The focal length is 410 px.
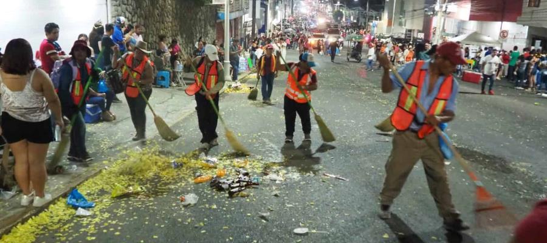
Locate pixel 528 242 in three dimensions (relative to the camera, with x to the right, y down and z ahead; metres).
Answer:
(0.96, 0.45, 1.53)

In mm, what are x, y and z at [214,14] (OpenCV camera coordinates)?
(-3629, -6600, 25312)

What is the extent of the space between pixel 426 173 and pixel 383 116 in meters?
5.98

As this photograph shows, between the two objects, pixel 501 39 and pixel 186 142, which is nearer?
pixel 186 142

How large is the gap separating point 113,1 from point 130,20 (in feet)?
3.83

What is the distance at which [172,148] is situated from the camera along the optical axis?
6.78 metres

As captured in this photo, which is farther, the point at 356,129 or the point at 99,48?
the point at 99,48

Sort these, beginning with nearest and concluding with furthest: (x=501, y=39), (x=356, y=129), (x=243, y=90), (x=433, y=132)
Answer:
(x=433, y=132)
(x=356, y=129)
(x=243, y=90)
(x=501, y=39)

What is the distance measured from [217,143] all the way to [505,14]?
2519 cm

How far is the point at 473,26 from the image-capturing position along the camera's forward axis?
102 feet

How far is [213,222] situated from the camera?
4.25 meters

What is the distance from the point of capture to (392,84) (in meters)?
4.14

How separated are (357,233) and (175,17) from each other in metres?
15.0

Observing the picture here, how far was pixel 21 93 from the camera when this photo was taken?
401cm

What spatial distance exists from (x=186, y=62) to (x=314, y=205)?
12.8 ft

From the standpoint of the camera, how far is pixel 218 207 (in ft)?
15.1

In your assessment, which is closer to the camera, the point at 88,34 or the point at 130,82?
the point at 130,82

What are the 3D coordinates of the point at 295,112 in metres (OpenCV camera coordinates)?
(0.39, -0.16, 7.32)

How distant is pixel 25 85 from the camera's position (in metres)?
4.01

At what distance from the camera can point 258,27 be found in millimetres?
39938

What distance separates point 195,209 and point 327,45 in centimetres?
3359

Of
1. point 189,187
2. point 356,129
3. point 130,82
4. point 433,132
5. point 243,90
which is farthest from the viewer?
point 243,90

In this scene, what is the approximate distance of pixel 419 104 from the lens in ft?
12.6
